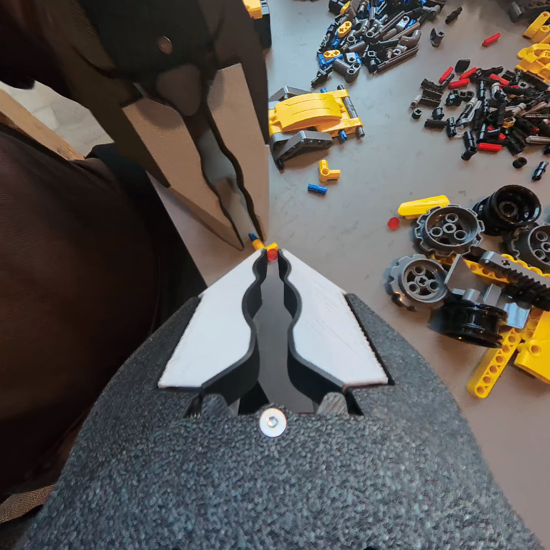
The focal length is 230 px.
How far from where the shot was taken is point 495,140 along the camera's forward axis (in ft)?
0.608

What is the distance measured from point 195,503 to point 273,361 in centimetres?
12.3

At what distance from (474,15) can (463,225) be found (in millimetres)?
228

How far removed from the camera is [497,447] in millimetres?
142

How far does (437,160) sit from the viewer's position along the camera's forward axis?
0.190 m

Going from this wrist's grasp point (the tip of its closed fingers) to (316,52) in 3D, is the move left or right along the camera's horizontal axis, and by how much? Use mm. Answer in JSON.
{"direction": "right", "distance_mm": 40}

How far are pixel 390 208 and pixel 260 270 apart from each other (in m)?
0.127

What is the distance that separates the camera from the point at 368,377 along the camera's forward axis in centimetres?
6.5

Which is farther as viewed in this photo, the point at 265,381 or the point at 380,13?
the point at 380,13

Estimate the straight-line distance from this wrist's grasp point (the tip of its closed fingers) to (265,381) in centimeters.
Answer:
8.8

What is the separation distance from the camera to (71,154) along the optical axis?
0.931 m

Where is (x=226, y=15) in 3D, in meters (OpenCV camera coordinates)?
(-0.024, -0.126, 0.112)

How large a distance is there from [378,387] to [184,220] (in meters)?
0.180

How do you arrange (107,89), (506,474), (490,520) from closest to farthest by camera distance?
1. (490,520)
2. (107,89)
3. (506,474)

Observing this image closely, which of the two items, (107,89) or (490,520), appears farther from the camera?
(107,89)

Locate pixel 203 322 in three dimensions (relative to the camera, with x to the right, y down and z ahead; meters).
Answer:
(-0.026, 0.017, 0.083)

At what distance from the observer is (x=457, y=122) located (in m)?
0.193

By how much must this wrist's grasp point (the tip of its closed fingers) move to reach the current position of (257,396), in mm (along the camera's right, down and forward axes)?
(-12, 99, 9)

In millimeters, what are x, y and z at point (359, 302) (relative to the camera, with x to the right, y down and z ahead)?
(34, 11, 93)

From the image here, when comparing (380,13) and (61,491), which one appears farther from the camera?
(380,13)

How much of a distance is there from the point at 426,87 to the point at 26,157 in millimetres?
339

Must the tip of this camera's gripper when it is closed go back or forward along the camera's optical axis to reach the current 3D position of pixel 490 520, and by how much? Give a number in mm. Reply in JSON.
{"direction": "back", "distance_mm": 111}

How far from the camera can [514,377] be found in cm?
15.1

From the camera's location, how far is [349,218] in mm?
183

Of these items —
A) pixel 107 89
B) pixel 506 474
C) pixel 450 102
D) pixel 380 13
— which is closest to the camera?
pixel 107 89

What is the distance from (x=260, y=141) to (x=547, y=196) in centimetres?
22.1

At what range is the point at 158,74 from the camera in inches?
4.76
